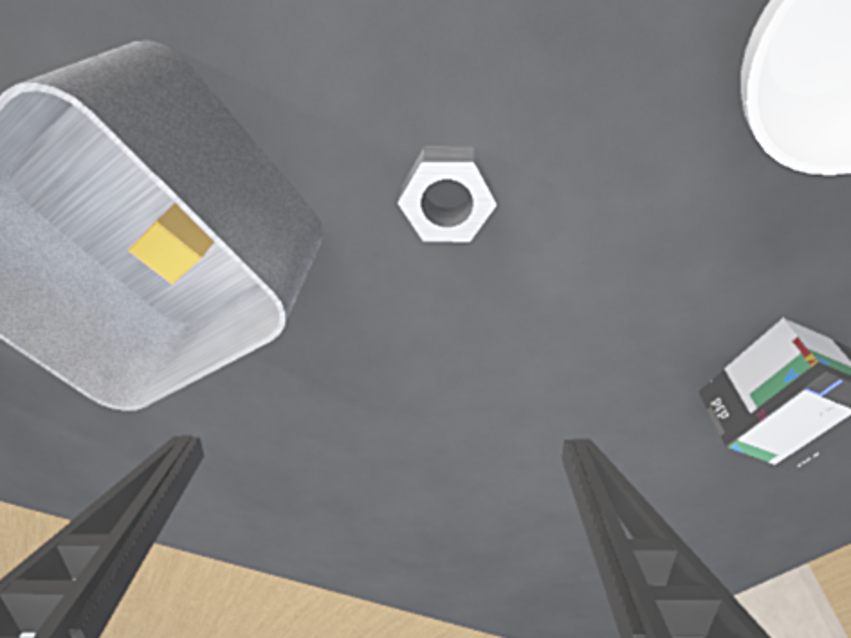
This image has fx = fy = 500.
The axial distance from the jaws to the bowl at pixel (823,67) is 14 cm.
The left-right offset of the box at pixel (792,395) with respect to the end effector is 20 cm right.
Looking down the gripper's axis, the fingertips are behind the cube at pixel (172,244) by 14 cm.
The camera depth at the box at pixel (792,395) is 26 cm.
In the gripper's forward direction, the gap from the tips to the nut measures 15 cm.
